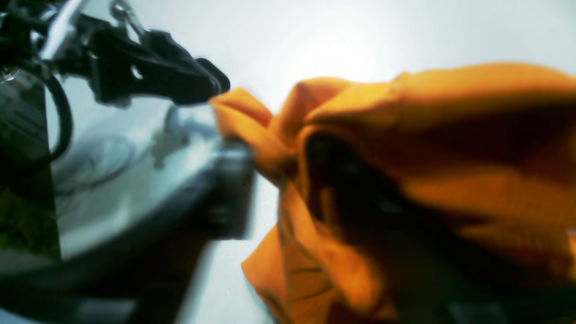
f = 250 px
Where along the depth axis is the point at (240, 266), counting from the camera? [centimeters] Digits only.
Answer:
20.7
Where along the depth axis is the point at (303, 17), counting from the camera? [centimeters] Digits only.
Answer:
32.8
Where along the depth axis is the point at (133, 179), counting from the camera? [centimeters] Digits only.
Answer:
27.4
